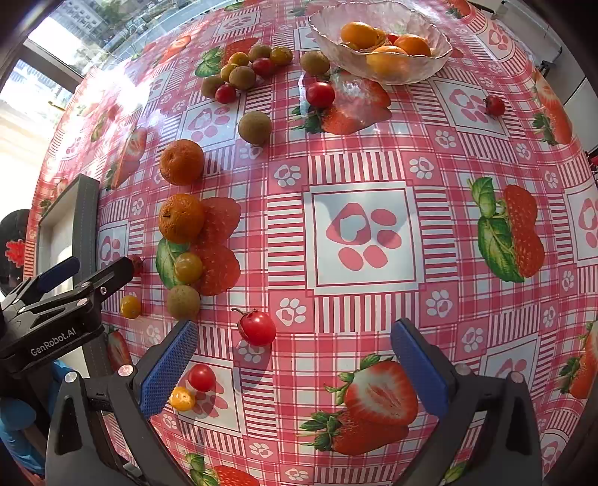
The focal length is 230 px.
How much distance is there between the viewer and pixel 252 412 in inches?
5.62

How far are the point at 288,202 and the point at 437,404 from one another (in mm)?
143

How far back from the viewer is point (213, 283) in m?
0.161

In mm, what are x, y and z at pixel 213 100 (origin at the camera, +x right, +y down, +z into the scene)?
(-81, -159, 187)

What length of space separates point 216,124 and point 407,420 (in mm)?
292

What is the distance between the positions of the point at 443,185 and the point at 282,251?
124 millimetres

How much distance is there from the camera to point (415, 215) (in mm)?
135

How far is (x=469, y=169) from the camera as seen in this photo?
12.8 cm

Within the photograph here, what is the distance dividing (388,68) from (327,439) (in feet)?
0.930

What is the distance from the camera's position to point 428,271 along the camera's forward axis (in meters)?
0.129

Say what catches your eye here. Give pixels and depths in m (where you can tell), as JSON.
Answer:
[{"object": "glass bowl", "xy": [378, 39]}, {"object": "lone tomato", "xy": [494, 105]}, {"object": "red tomato", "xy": [257, 327], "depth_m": 0.129}]

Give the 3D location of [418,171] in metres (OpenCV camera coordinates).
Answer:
(0.089, -0.059, 0.137)

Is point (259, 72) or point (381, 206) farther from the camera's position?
point (259, 72)

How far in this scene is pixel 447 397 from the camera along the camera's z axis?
50mm

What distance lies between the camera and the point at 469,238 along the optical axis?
124mm

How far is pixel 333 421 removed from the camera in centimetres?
13.0

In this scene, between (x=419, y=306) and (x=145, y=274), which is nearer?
(x=419, y=306)

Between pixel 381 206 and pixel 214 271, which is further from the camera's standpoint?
pixel 214 271
